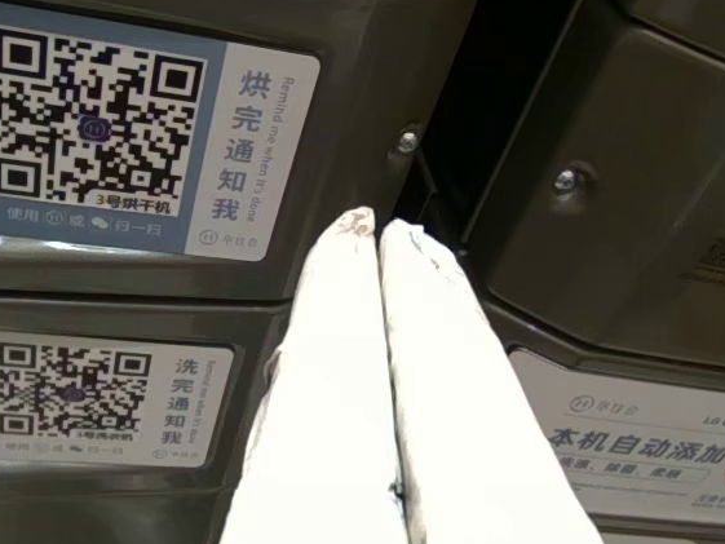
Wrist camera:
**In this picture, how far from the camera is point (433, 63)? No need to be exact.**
0.29 metres

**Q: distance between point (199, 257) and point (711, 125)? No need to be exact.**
0.18 metres

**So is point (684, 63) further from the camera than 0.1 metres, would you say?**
yep

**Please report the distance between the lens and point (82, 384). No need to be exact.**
0.34 metres

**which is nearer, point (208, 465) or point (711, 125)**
point (711, 125)

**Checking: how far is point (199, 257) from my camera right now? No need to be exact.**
0.31 metres

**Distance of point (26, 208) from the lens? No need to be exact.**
0.28 metres

